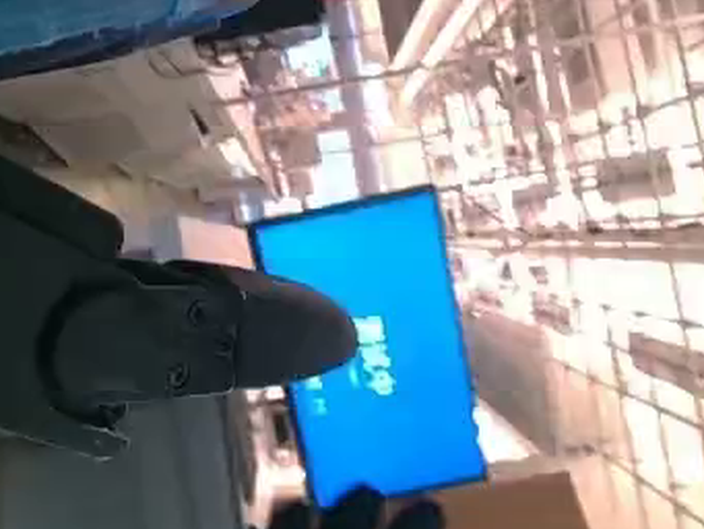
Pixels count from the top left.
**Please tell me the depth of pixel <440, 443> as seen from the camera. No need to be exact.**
1.5 meters

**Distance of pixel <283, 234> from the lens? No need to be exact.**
1.4 meters

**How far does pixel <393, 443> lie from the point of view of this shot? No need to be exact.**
1.5 meters

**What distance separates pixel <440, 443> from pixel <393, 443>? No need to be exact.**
0.1 meters

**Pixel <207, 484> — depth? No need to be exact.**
1.5 meters

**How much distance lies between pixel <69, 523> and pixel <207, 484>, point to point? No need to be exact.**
0.3 meters

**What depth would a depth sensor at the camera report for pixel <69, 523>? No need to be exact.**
1.5 meters

